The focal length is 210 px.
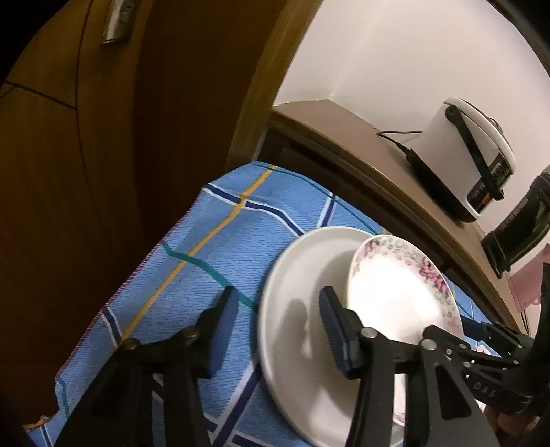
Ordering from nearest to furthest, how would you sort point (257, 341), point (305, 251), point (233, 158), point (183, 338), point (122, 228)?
1. point (183, 338)
2. point (257, 341)
3. point (305, 251)
4. point (233, 158)
5. point (122, 228)

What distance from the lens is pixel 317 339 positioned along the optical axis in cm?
12.2

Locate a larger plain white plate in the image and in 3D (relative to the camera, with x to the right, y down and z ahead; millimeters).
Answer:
(303, 309), at (17, 49, 132)

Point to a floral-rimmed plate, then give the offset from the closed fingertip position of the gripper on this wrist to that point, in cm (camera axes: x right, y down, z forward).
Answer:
[395,292], offset (11.0, 1.8, 3.6)

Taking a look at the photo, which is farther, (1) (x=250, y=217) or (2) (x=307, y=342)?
(1) (x=250, y=217)

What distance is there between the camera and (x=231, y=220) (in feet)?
0.576

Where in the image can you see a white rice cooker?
[471,169]

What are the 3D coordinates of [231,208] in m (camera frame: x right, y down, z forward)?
(-0.042, -0.026, 0.190)

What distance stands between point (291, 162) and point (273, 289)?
0.221 metres

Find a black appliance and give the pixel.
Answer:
(519, 234)

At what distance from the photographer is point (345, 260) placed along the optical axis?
173 millimetres

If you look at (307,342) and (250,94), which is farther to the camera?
(250,94)

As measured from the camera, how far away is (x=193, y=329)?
3.09 inches

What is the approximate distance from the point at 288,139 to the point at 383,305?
24.4 cm

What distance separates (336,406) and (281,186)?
20.1 cm

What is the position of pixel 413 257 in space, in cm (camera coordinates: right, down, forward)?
(13.9, 2.2, 18.1)

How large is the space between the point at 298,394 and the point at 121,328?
0.115 m

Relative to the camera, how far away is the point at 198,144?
0.239 meters

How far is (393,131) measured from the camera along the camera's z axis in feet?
1.583

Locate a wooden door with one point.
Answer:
[103,138]

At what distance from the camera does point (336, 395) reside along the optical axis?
9.9 centimetres

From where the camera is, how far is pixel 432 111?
0.405 meters

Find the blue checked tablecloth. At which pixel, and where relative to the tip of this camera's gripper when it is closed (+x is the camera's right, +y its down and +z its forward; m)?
[220,248], offset (-0.040, -0.026, 0.016)
